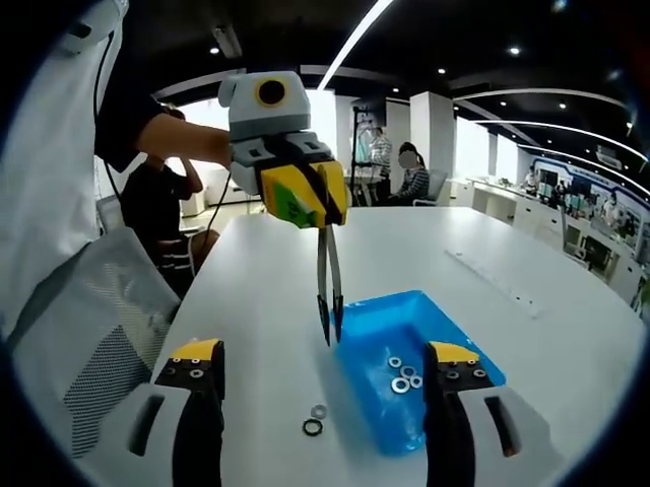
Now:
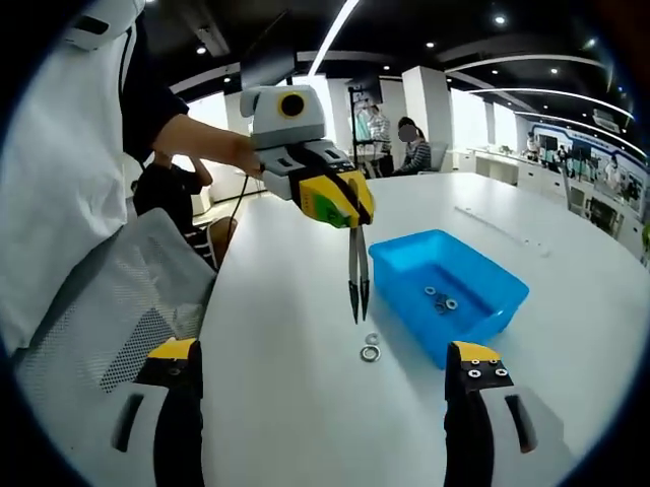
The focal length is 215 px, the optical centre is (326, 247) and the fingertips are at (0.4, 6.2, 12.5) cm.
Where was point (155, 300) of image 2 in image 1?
[118, 322]
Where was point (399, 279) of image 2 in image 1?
[364, 345]
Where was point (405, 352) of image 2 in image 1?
[352, 433]
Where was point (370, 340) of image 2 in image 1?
[315, 412]
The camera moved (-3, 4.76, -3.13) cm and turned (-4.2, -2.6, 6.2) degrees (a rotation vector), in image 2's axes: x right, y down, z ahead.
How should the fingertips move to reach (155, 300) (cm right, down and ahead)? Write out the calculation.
Match in image 1: (118, 322)
Lens distortion: too large to triangulate
Depth: about 21.7 cm
Right of the camera: about -23.2 cm
Down from the camera: about 7.2 cm
Offset = (right, down, depth) - fingertips = (-23.2, 7.2, 21.7) - (0.4, 6.2, 12.5) = (-23.6, 1.0, 9.2) cm
Would the fingertips close on that exact spot? no
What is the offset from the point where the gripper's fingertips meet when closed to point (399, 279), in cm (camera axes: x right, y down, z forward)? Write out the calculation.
Match in image 1: (364, 345)
Lens distortion: too large to triangulate
Depth: about 20.2 cm
Right of the camera: about 7.2 cm
Down from the camera: about 3.1 cm
Offset = (right, down, depth) - fingertips = (7.2, 3.1, 20.2) - (0.4, 6.2, 12.5) = (6.8, -3.1, 7.7) cm
Would the fingertips close on that exact spot? no
